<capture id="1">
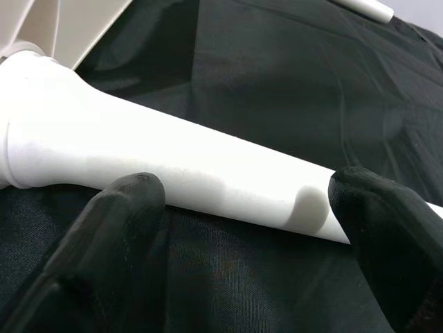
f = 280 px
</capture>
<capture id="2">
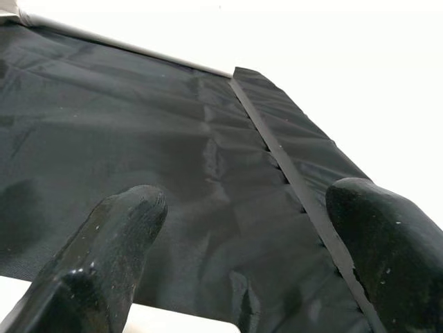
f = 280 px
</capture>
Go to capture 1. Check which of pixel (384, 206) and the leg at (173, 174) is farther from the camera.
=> the leg at (173, 174)
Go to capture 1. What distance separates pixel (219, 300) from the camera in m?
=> 0.11 metres
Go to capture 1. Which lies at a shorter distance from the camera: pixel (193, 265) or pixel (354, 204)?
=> pixel (354, 204)
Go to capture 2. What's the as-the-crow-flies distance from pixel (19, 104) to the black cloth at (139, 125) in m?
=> 0.10 metres
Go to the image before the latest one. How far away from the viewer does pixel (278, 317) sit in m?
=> 0.11 metres
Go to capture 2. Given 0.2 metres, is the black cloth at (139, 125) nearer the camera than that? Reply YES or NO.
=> NO
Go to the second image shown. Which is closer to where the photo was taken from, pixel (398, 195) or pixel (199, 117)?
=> pixel (398, 195)
